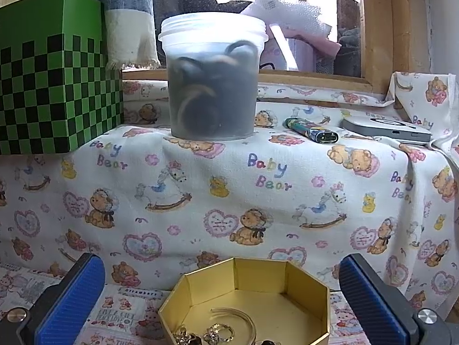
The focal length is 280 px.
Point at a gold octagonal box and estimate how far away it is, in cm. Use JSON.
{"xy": [287, 304], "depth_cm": 22.7}
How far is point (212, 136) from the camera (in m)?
0.230
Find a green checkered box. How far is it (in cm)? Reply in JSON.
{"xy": [27, 78], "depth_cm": 17.3}
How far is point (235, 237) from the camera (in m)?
0.239
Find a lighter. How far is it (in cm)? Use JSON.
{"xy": [315, 132], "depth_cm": 23.4}
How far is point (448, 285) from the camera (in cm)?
23.9
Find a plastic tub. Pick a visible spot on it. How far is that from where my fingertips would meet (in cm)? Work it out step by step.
Where the fingertips would meet: pixel (225, 251), depth ~ 12.9 cm
Plastic tub: pixel (213, 51), depth ~ 20.4 cm
Forward = object depth - fingertip depth = 20.4 - 12.9 = 7.5 cm
Right of the fingertips ~ -0.8 cm
Down from the fingertips ~ -13.1 cm
Total distance = sqrt(forward**2 + right**2 + down**2) = sqrt(7.5**2 + (-0.8)**2 + (-13.1)**2) = 15.1 cm
